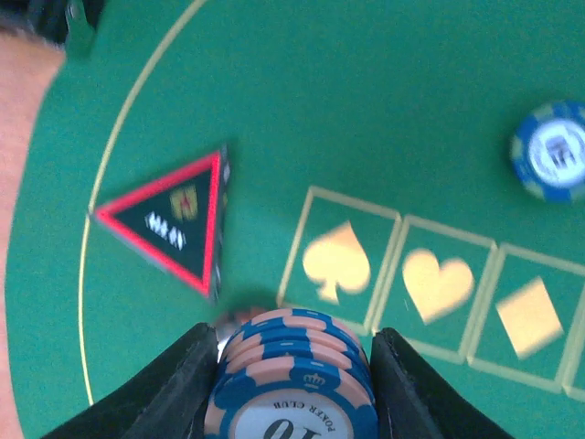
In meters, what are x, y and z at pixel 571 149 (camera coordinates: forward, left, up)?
(0.148, -0.117, 0.029)

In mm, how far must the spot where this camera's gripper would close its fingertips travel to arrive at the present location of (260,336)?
14

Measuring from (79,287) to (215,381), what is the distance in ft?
0.425

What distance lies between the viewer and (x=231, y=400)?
0.076m

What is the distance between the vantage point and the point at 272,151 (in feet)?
0.531

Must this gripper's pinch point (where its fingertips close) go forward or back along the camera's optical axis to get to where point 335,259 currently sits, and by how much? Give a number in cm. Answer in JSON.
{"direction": "forward", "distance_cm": 6.7}

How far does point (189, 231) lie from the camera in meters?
0.154

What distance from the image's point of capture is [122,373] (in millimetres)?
167

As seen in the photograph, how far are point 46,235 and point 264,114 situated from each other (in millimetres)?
117

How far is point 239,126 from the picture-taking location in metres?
0.162

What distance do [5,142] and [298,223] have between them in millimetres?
144

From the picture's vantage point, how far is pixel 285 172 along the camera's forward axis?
0.532ft

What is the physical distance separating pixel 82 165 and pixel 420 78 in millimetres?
159

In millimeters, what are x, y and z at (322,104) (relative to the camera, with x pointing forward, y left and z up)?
(161, -13, 51)

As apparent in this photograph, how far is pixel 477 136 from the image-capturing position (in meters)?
0.159

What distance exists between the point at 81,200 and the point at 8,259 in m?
0.045

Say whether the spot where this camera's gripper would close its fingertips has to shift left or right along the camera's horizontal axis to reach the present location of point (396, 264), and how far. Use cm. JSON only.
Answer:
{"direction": "right", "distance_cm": 4.6}

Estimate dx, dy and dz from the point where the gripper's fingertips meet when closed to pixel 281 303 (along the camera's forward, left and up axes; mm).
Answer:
(69, 6, -5)

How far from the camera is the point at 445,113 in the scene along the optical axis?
15.9cm

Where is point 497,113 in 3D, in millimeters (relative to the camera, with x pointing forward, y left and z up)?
(158, -91, 47)

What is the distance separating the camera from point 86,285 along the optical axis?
6.56 inches

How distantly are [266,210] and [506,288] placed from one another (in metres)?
0.114
